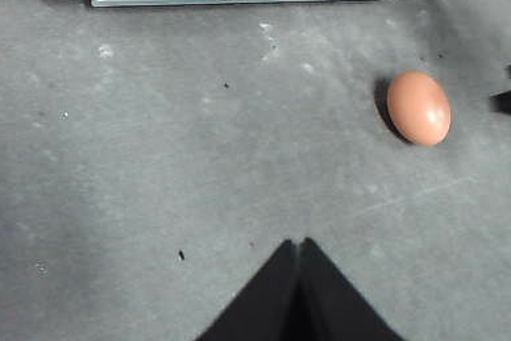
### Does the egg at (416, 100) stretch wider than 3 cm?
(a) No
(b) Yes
(b)

